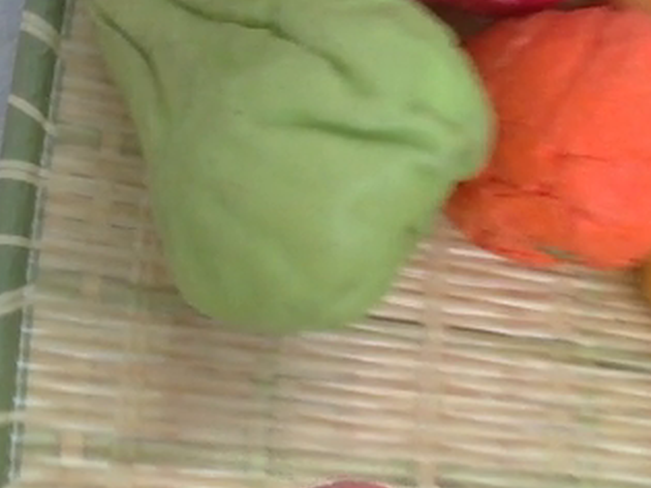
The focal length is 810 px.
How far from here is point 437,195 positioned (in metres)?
0.142

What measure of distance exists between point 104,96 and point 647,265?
13.6 centimetres

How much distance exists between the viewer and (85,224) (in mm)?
177

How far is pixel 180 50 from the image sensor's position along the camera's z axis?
0.152 meters

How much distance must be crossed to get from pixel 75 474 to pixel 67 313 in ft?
0.112

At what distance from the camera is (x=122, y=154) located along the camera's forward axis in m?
0.183

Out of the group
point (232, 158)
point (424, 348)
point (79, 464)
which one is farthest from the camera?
point (424, 348)

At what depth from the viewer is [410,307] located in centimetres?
20.0

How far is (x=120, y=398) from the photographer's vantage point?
0.170 m

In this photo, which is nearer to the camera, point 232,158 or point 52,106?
point 232,158

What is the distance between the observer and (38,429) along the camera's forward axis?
0.524ft

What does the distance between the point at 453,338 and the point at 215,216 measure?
0.089 m

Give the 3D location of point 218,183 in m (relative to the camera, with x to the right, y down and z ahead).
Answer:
(-0.018, -0.010, 0.132)

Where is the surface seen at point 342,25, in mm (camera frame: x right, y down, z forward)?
(3, -36, 137)

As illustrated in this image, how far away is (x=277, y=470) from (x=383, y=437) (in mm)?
27

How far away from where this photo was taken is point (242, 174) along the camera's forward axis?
0.430 ft

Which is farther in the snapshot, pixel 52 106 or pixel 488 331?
pixel 488 331

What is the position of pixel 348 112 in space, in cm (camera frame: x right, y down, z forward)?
(0.3, -2.1, 13.0)

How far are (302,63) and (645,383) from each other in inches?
5.36

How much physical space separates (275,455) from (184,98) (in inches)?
3.31

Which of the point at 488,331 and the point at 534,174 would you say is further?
the point at 488,331

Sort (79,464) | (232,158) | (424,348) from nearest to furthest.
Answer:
(232,158) → (79,464) → (424,348)

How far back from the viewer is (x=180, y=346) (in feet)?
0.586
